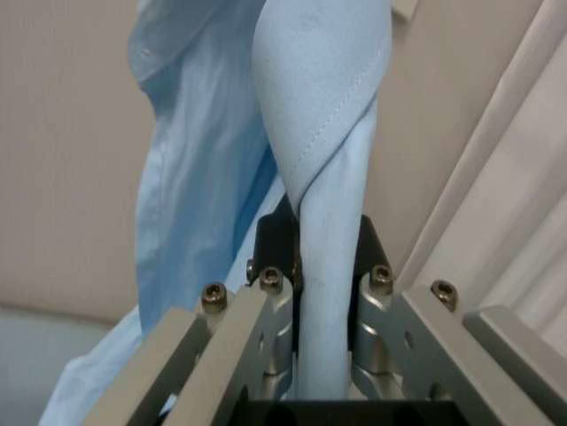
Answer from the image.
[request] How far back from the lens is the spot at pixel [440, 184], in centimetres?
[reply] 55.5 centimetres
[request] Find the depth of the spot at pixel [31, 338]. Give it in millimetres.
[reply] 512 millimetres
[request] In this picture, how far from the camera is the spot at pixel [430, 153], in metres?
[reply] 0.530 metres
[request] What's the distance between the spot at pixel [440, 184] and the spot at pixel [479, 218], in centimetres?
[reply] 9.4 centimetres
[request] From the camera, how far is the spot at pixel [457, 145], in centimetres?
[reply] 53.0 centimetres
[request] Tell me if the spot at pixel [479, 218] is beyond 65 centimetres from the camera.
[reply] no
